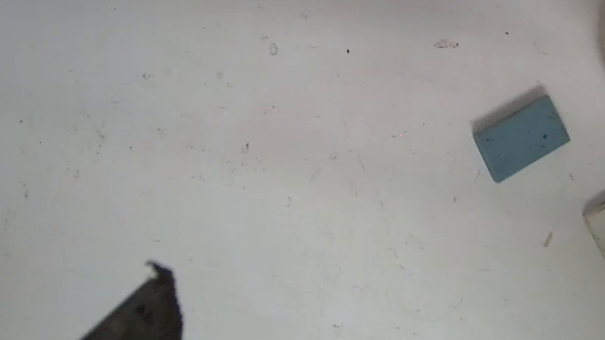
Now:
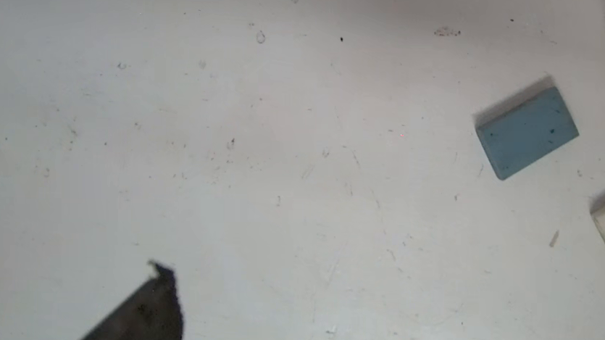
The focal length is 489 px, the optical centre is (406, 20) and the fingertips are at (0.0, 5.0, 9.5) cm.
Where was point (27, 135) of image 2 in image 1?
[59, 140]
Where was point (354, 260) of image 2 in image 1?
[359, 258]
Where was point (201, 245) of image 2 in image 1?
[217, 242]
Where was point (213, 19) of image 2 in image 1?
[229, 33]
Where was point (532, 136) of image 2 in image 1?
[526, 141]
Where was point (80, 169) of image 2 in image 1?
[107, 170]
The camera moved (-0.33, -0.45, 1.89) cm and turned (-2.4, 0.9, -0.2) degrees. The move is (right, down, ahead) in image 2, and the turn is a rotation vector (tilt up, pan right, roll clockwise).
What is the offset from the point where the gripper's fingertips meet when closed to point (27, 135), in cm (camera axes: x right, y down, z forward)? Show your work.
In image 1: (59, 140)
Lens distortion: small
With the camera's turn undone = (59, 140) rotated by (2.4, -0.9, 0.2) degrees = (50, 118)
Parallax in x = 50 - 27 = 23 px
Pixels from centre = 50 - 406 = -356 px
Depth = (focal length · move right - pixels from centre · move ahead) / parallax = (489 · (-0.33) - (-356) · 1.89) / 23 = (-161.37 - (-672.84)) / 23 = 511.47 / 23 = 22.2 cm
Right of the camera ≈ -17.2 cm
Down from the camera ≈ 4.9 cm
From the fingertips = (right, down, depth) - fingertips = (-17.2, 4.9, 22.2) - (0.0, 5.0, 9.5) = (-17.2, -0.1, 12.7) cm
Between the fingers? no
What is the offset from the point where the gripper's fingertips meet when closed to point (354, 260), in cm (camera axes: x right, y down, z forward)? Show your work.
In image 1: (359, 258)
Lens distortion: small
With the camera's turn undone = (359, 258) rotated by (2.4, -0.9, 0.2) degrees = (351, 233)
Parallax in y = 233 - 260 = -27 px
Pixels from centre = 233 - 20 = 213 px
Depth = (focal length · move down - pixels from centre · move ahead) / parallax = (489 · (-0.45) - 213 · 1.89) / (-27) = (-220.05 - 402.57) / (-27) = -622.62 / (-27) = 23.1 cm
Right of the camera ≈ -2.4 cm
Down from the camera ≈ 10.6 cm
From the fingertips = (right, down, depth) - fingertips = (-2.4, 10.6, 23.1) - (0.0, 5.0, 9.5) = (-2.4, 5.6, 13.6) cm
Between the fingers? no
